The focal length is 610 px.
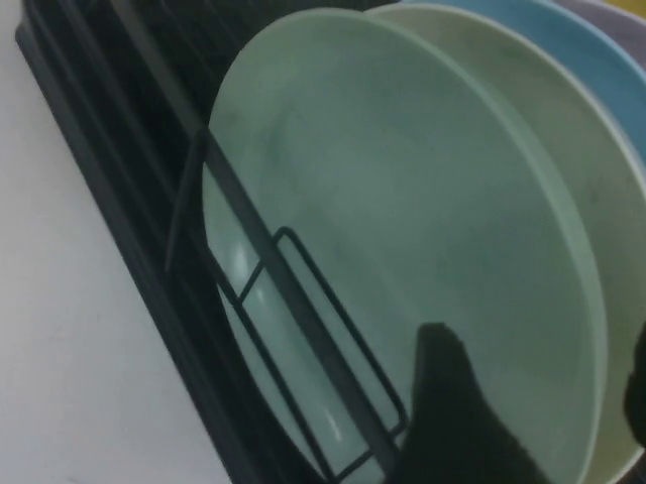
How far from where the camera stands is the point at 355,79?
195 millimetres

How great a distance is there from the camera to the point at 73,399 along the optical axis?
0.918 ft

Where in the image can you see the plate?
(404, 232)

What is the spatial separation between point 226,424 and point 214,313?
0.05 metres

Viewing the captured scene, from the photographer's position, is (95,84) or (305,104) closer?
(305,104)

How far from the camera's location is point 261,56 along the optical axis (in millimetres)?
213

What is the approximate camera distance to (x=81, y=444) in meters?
0.27

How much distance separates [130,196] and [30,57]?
5.09 inches

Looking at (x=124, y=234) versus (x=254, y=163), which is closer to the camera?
(x=254, y=163)

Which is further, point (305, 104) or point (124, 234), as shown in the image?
point (124, 234)

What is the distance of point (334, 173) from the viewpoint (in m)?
0.22

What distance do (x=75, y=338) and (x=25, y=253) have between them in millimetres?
54

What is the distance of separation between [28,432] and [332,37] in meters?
0.21

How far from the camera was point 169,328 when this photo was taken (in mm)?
303

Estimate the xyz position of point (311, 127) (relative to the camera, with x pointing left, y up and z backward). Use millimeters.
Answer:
(1, 44, -221)

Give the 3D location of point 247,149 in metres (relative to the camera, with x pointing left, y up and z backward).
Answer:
(0.027, 0.039, -0.242)

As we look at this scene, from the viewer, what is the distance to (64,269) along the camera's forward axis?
314 mm

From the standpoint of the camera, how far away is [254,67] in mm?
218
